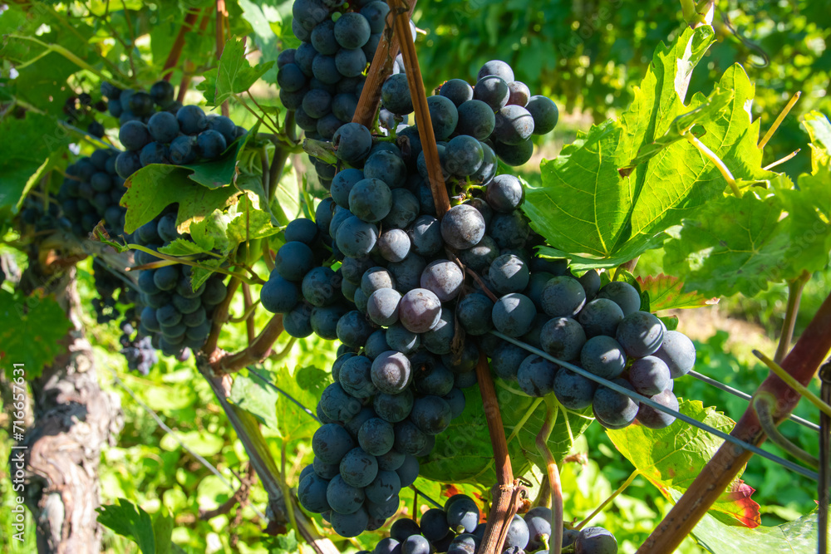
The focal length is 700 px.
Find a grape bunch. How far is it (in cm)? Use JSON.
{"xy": [433, 319], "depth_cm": 24.6}
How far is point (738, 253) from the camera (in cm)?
21.7
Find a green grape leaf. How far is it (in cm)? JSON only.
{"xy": [647, 164], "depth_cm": 25.9}
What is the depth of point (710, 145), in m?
0.247
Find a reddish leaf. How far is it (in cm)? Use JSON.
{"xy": [671, 293], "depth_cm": 27.9}
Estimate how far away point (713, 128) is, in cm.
24.4
